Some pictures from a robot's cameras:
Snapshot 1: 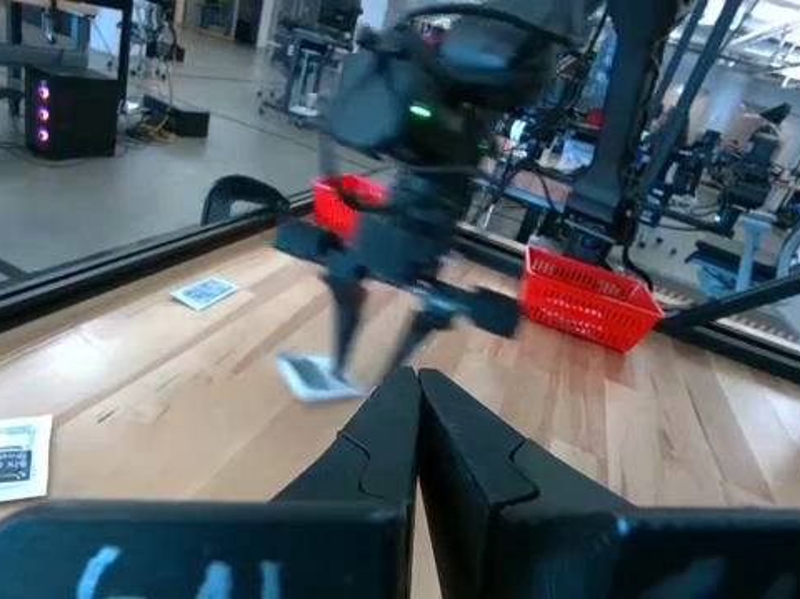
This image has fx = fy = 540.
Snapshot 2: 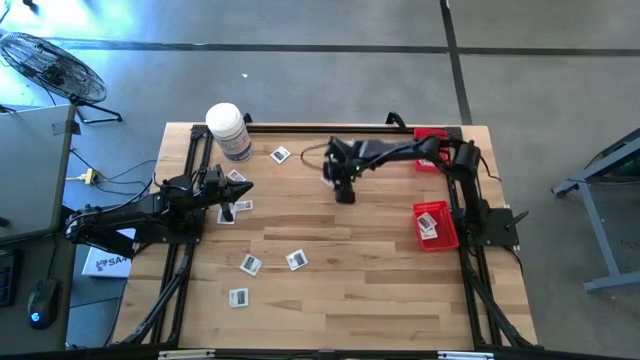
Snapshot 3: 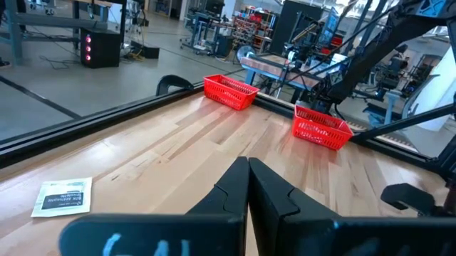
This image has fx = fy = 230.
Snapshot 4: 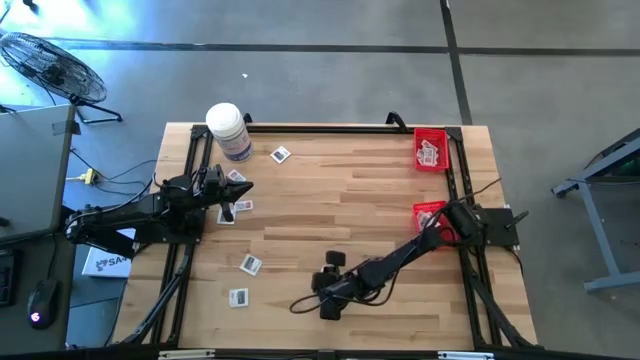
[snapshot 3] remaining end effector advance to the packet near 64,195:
12.9 cm.
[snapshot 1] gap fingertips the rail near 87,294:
39.3 cm.
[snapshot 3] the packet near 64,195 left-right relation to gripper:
Left.
